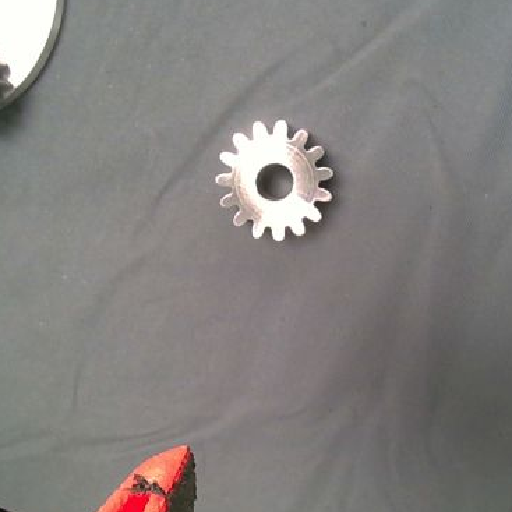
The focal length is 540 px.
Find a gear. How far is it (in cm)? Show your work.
Pixel: (268, 149)
Endpoints: (236, 135), (304, 218)
Size in pixels = sqrt((304 - 236)**2 + (218 - 135)**2) = 107 px
Physical size ~ 4.8 cm
Depth = focal length * physical size / size in pixels = 540 * 4.8 / 107 = 24.2 cm
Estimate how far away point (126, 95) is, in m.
0.243
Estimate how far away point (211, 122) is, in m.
0.245
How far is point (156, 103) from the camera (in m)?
0.244
